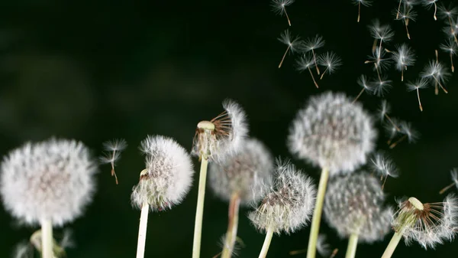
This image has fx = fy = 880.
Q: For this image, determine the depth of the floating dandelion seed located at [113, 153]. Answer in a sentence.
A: I'd say 36.3cm.
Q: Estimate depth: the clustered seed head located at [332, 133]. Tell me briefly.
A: Roughly 35.4cm from the viewpoint.
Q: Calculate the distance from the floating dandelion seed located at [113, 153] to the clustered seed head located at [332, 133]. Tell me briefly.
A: approx 9.0cm
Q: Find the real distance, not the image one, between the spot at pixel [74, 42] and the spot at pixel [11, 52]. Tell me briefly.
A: Around 3.3cm, point to point.
